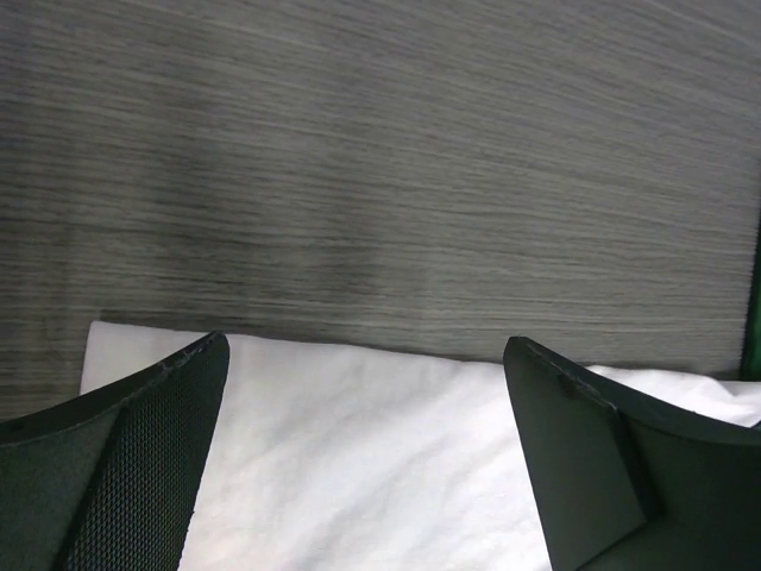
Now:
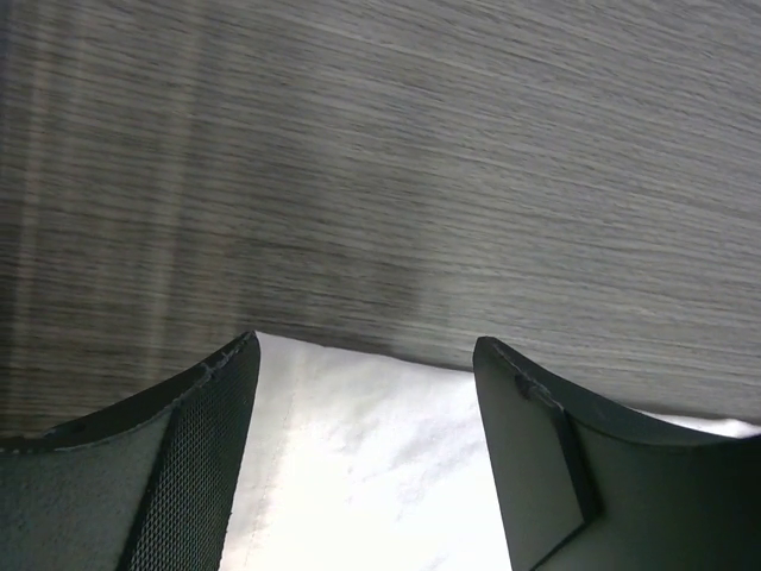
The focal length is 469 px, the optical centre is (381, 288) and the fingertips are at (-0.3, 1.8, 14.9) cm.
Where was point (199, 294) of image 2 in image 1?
[28, 287]
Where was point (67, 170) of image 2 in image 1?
out of view
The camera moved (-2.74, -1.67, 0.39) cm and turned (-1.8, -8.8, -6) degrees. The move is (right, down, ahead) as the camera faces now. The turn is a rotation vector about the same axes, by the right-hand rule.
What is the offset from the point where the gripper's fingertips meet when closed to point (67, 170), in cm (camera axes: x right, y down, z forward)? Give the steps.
Match in image 1: out of view, so can't triangulate
Depth by eye ≈ 14.3 cm
Right of the camera = (x - centre x) * depth / focal length = (67 - 381) * 14.3 / 469 = -9.6 cm
Down from the camera = (y - centre y) * depth / focal length = (170 - 288) * 14.3 / 469 = -3.6 cm
Offset = (right, down, depth) - fingertips = (-9.6, -3.6, 14.3) - (-0.3, 1.8, 14.9) = (-9.3, -5.4, -0.6) cm
Between the fingers? no
